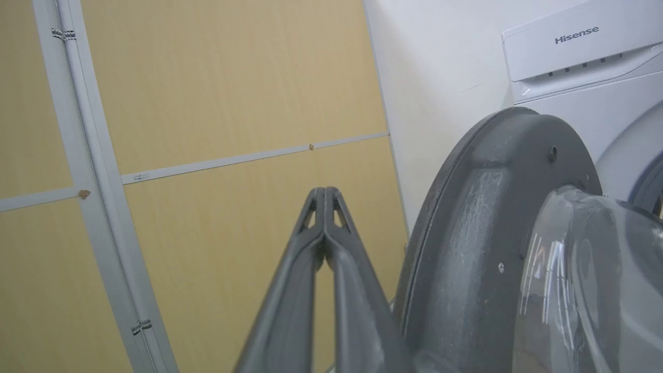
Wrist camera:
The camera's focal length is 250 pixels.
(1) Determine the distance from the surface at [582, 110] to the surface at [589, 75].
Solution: roughly 2.1 in
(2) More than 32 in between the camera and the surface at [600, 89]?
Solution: no
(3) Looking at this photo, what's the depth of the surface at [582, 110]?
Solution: Roughly 15.2 in from the viewpoint.
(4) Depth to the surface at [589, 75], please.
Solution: The surface at [589, 75] sits about 14.7 in away.
